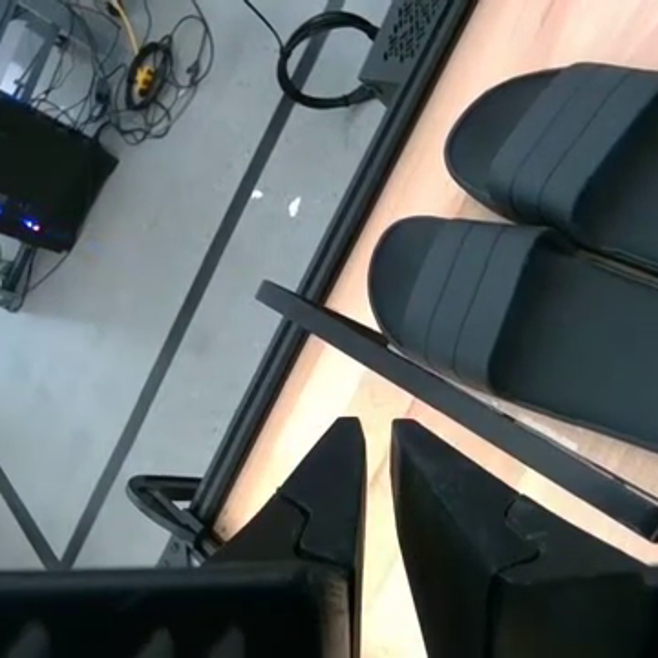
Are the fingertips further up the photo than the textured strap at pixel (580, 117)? No.
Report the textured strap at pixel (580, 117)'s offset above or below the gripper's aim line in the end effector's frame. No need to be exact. That's 57 mm up, gripper frame.
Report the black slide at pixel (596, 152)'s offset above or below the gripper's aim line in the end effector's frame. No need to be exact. That's 41 mm up, gripper frame.
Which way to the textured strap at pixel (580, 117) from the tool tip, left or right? I'm going with right.
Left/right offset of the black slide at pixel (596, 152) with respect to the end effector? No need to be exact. 124 mm to the right, more or less.
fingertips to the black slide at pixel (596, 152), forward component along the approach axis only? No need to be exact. Around 203 mm forward.
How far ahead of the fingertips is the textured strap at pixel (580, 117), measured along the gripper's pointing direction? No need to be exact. Around 225 mm to go.
